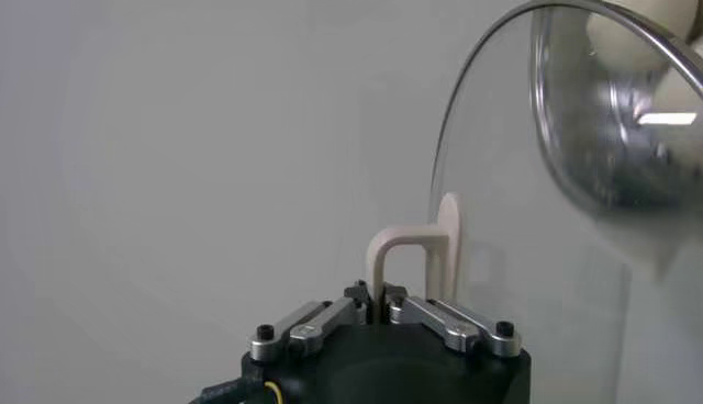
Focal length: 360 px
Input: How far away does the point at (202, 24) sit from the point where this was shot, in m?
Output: 0.544 meters
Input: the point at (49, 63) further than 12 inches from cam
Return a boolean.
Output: true
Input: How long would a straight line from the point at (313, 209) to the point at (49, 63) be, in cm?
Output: 49.3 centimeters
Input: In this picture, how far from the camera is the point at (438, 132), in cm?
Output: 53.8 centimeters
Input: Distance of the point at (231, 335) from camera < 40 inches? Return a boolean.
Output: true
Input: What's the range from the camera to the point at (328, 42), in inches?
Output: 20.8 inches
